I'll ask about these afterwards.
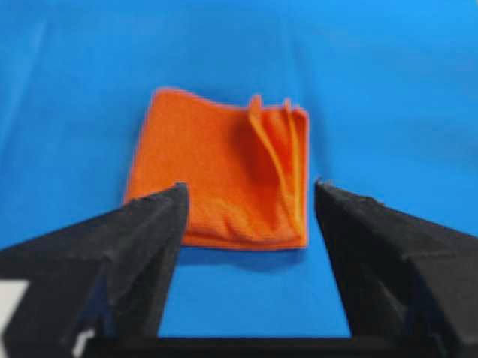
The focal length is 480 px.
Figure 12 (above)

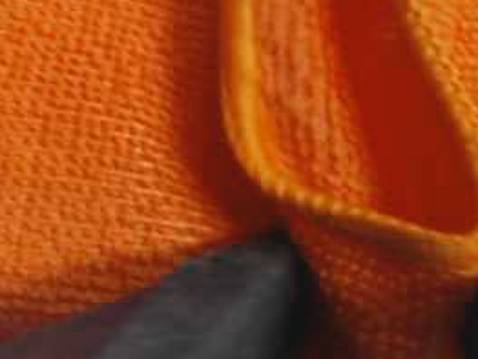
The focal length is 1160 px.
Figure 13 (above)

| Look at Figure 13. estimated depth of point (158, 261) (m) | 0.16 |
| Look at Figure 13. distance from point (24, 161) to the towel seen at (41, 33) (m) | 0.02 |
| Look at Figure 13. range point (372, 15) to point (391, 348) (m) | 0.05 |
